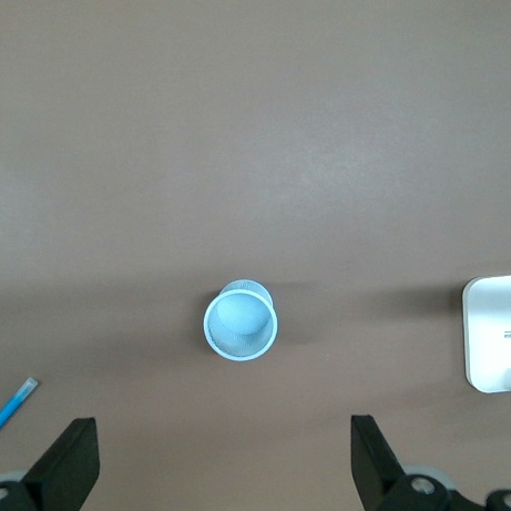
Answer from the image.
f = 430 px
Along the tool's pointing axis, how far past the tip is the light blue cup? No need to be exact.
Answer:
43 centimeters
Is the gripper pointing at the light blue cup tightly enough, meaning within 3 centimeters?
Answer:
no
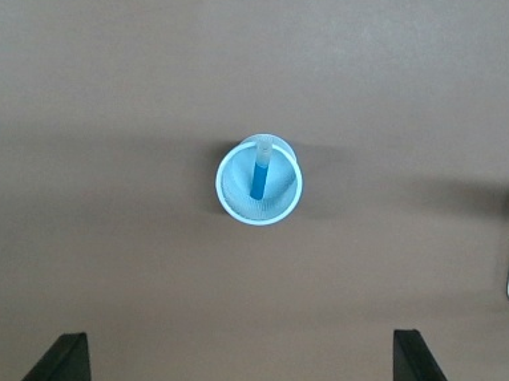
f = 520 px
Along the tool's pointing axis, how far past the tip is the light blue cup? No need to be exact.
Answer:
44 centimeters
